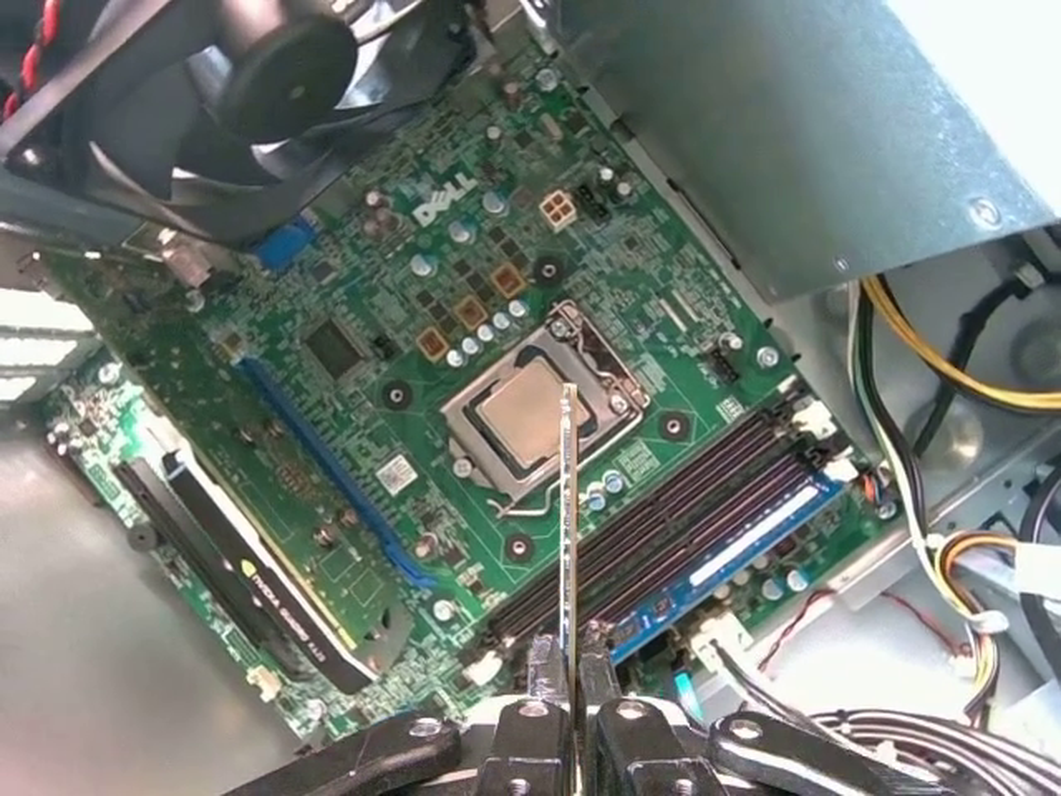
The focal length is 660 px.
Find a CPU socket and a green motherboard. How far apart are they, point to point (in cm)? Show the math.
CPU socket: at (503, 422), depth ~ 24.8 cm
Green motherboard: at (362, 388), depth ~ 25.6 cm
Offset in the image plane ~ 5.7 cm
Depth offset = 25.6 - 24.8 = 0.8 cm
Total distance = sqrt(offset in the image plane**2 + depth offset**2) = sqrt(5.7**2 + 0.8**2) = 5.8 cm
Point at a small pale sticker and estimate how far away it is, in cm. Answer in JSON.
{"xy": [395, 473], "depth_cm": 25.7}
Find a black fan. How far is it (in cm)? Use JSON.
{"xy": [204, 116], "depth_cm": 15.1}
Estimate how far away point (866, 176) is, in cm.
14.2
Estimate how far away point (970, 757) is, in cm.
19.2
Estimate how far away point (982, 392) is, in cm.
20.5
